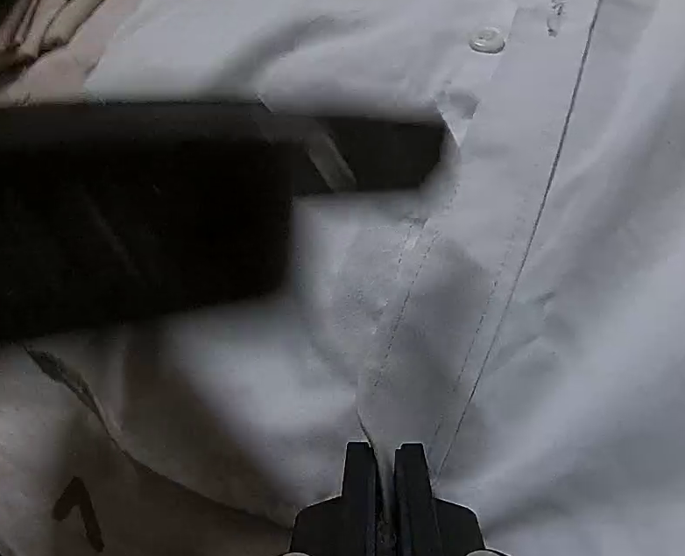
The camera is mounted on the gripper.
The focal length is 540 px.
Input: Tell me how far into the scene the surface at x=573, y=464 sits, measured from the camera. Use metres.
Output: Along the camera's viewing axis, the surface at x=573, y=464 is 0.095 metres out.
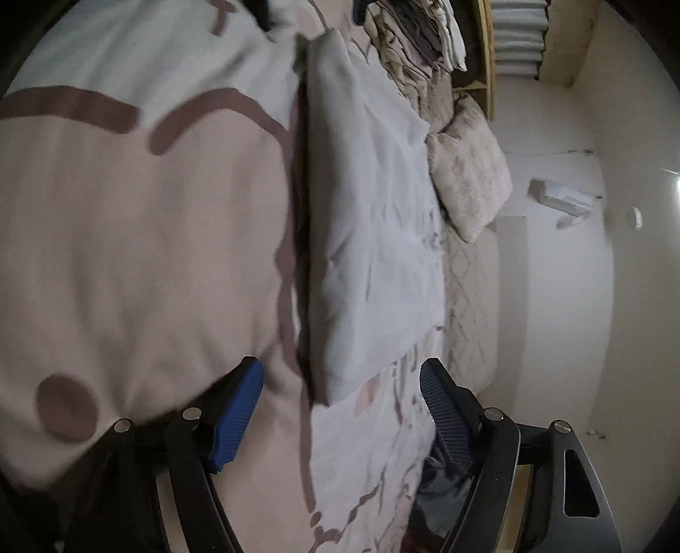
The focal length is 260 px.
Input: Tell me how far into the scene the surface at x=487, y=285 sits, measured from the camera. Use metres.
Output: Along the camera's viewing axis, the surface at x=487, y=285 is 0.793 metres out.
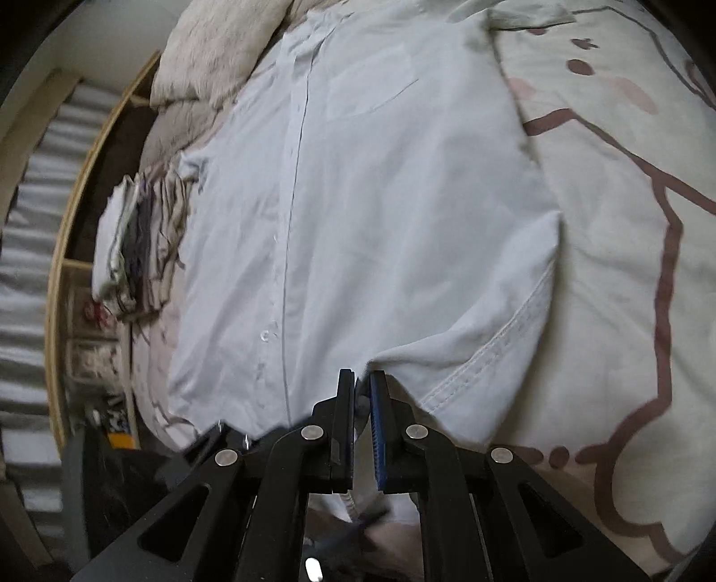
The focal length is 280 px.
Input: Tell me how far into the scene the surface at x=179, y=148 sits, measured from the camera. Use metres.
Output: Along the camera's viewing axis, the surface at x=179, y=148 is 0.563 metres out.
